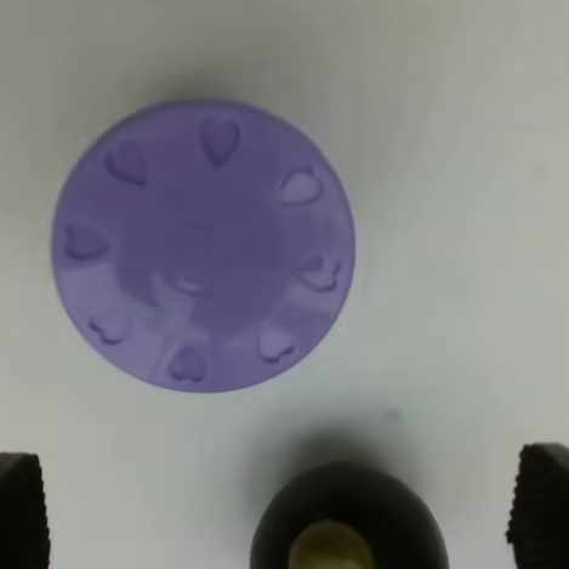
### Determine the axial distance between the fingertips and the mangosteen.
2.3 inches

### In its own camera frame, must the tool tip rise or drop to point straight at the mangosteen?
down

### What's the sideways correction so the jaws line up with the mangosteen?
0.9 inches right

